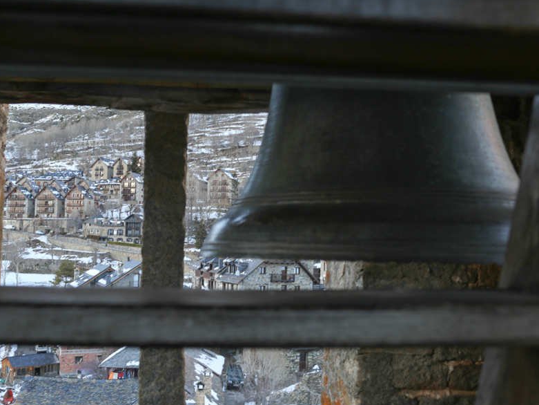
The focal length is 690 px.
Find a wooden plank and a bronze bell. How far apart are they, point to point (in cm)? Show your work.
Wooden plank: at (125, 96), depth ~ 292.5 cm
Bronze bell: at (375, 179), depth ~ 168.1 cm
Offset across the image ~ 85.6 cm
Depth offset = 292.5 - 168.1 = 124.4 cm
Distance = sqrt(offset across the image**2 + depth offset**2) = sqrt(85.6**2 + 124.4**2) = 151.0 cm
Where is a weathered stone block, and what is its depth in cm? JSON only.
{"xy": [418, 372], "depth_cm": 282.0}
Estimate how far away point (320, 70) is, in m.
1.231
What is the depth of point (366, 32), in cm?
121.1
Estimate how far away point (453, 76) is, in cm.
123.8
